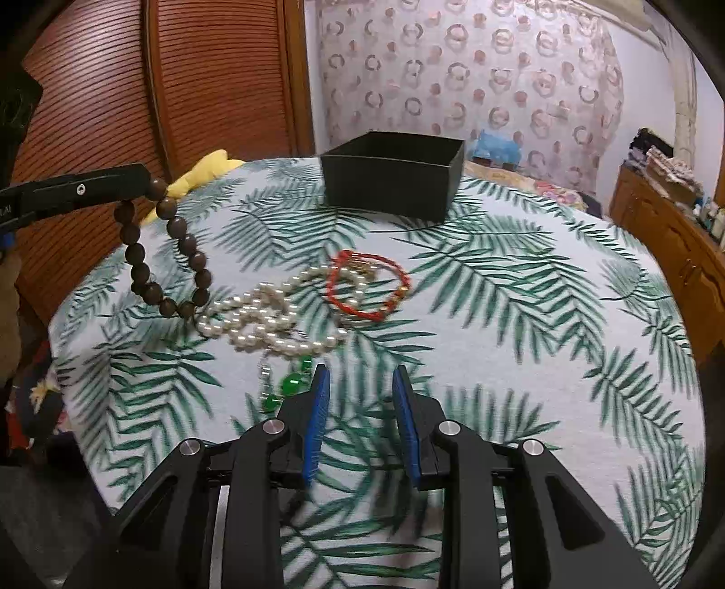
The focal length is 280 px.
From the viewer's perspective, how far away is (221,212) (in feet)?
1.005

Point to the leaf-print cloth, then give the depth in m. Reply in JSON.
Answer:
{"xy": [521, 316], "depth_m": 0.163}

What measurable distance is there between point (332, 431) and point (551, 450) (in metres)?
0.112

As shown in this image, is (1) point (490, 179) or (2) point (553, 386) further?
(1) point (490, 179)

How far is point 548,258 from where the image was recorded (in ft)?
0.672

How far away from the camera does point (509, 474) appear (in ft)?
0.206

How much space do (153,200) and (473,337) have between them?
20.1 centimetres

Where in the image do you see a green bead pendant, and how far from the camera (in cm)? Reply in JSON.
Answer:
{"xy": [290, 385], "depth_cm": 14.0}

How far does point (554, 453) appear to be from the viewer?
100 mm

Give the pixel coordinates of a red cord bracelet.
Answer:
[367, 287]

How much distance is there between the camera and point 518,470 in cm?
6.1

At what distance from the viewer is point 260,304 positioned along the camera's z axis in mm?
182

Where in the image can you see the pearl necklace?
[268,321]

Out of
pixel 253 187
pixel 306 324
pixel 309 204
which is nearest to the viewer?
pixel 306 324

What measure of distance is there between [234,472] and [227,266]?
0.663 feet

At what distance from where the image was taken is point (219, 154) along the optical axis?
648mm

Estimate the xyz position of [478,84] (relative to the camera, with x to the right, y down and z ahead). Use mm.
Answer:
(818, -1536, 1355)

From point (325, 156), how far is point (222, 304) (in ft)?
0.551

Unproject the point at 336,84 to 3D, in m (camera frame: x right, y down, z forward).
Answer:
(-0.195, -1.798, 1.744)

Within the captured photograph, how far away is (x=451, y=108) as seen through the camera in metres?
1.566

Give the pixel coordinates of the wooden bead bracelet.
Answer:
[166,253]

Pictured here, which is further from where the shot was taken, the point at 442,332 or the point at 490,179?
the point at 490,179
